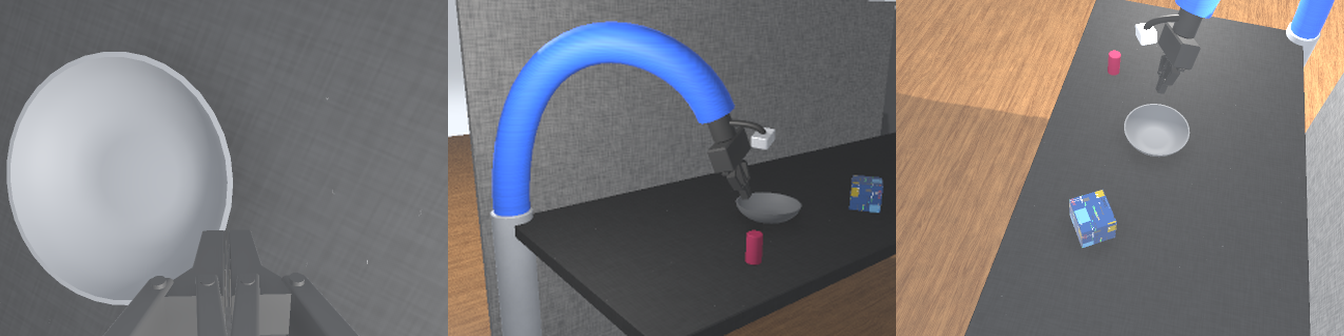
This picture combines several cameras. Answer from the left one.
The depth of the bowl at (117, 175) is 21.5 cm.
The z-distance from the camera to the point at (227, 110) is 19.9 cm.
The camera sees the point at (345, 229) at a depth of 18.5 cm.
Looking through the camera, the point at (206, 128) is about 18.2 cm away.
